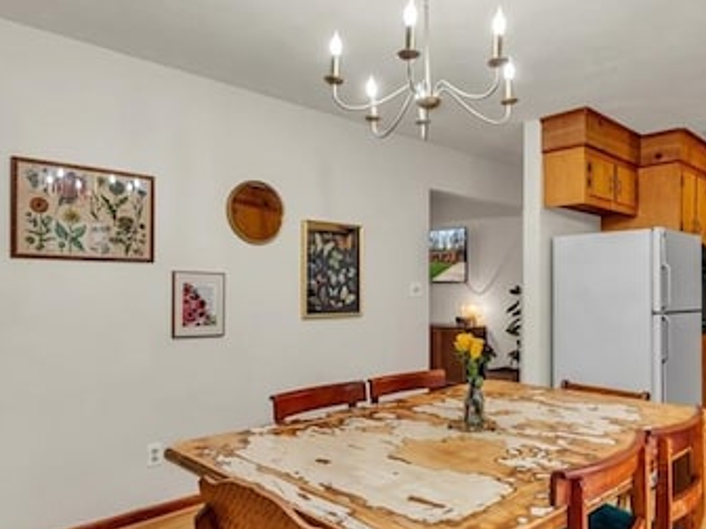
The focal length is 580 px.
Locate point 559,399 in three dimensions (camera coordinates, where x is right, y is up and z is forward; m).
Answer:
(0.85, -0.56, 2.25)

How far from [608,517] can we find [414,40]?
2.15m

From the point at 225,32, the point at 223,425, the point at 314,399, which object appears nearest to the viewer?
the point at 314,399

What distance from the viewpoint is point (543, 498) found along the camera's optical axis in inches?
48.2

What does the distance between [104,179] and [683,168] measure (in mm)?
3766

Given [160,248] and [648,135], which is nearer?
[160,248]

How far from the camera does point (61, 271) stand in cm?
291

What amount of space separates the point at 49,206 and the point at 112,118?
21.7 inches

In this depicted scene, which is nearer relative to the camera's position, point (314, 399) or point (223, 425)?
point (314, 399)

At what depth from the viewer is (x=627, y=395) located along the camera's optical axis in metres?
2.25

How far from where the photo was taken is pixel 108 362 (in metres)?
3.02

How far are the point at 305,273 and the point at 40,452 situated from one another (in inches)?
67.2

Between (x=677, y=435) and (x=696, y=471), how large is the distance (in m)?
0.37

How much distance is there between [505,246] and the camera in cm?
708

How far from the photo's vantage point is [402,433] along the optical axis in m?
1.82

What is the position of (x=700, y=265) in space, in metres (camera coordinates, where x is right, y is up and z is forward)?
(2.54, -0.01, 3.94)

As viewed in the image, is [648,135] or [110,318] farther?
[648,135]

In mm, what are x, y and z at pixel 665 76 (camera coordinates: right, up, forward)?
(1700, 1013, 3002)

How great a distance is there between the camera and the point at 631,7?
2.31 metres

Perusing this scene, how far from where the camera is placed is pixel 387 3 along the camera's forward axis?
240cm

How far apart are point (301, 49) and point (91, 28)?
0.94 metres

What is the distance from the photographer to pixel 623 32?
2.54 m

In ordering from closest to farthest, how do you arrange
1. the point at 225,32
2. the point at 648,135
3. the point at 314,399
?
1. the point at 314,399
2. the point at 225,32
3. the point at 648,135
